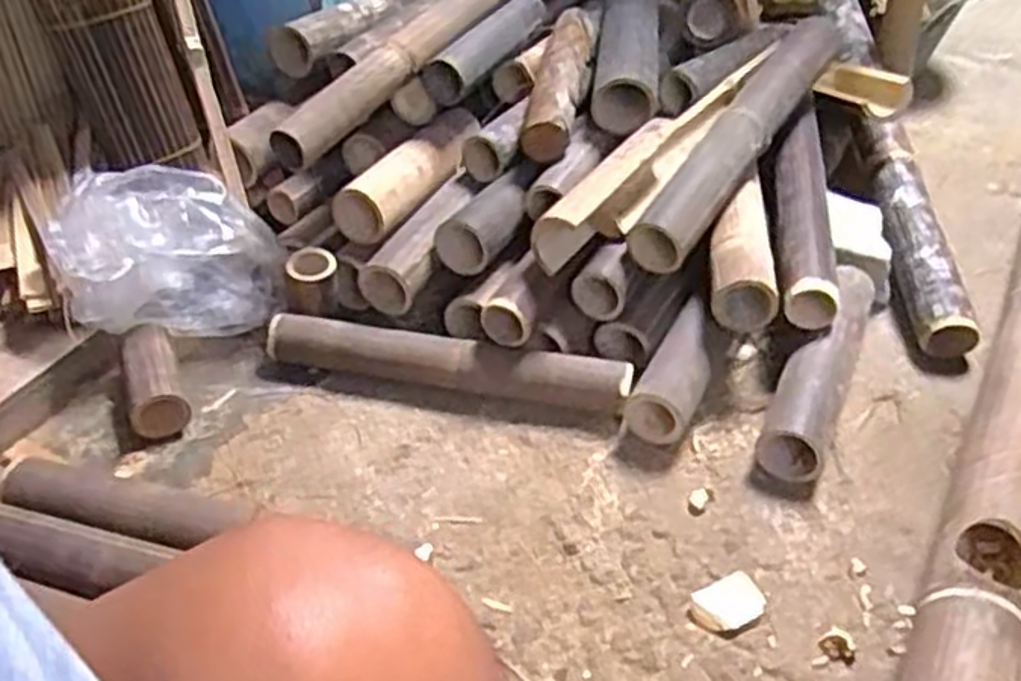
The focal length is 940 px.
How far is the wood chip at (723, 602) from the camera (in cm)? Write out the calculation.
Edge pixels: (695, 622), (760, 588)
Actual size ≈ 6.4 cm
Size in pixels = √((760 - 695)² + (622 - 588)²) = 73 px
Distance = focal length · actual size / size in pixels = 940 · 6.4 / 73 = 82.4 cm
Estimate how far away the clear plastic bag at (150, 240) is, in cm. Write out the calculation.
Edge pixels: (46, 250), (286, 250)
Actual size ≈ 26.7 cm
Size in pixels = 286 - 46 = 240 px
Distance = focal length · actual size / size in pixels = 940 · 26.7 / 240 = 104.6 cm
